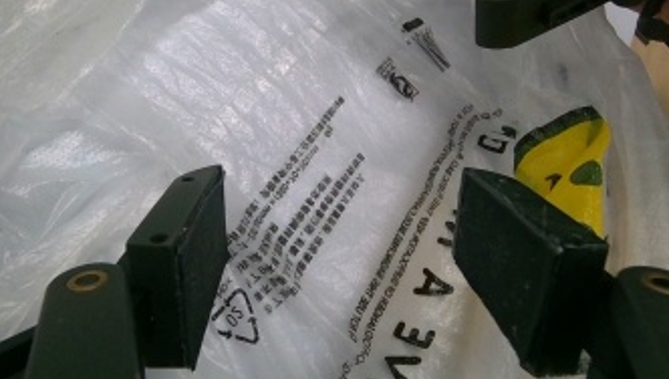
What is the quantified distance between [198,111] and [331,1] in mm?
87

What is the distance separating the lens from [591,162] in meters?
0.159

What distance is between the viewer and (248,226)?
144mm

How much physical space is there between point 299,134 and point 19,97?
9.1 centimetres

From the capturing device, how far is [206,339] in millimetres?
126

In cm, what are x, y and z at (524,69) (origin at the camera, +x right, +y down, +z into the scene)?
(8.3, -5.3, 20.0)

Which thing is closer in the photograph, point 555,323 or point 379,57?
point 555,323

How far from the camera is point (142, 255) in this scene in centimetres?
7.2

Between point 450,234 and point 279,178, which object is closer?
point 279,178

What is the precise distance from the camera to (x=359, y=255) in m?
0.163

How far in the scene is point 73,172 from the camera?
123mm

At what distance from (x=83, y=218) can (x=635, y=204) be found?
17.8 centimetres

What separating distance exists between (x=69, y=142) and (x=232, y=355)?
8.1 cm

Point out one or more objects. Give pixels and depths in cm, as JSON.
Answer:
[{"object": "yellow packet", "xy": [571, 168], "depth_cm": 16.8}]

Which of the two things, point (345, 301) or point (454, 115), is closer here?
point (345, 301)

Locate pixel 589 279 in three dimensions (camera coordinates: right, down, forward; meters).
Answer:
(0.041, 0.014, 0.073)

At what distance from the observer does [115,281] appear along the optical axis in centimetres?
6.7

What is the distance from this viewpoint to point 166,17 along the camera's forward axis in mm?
153
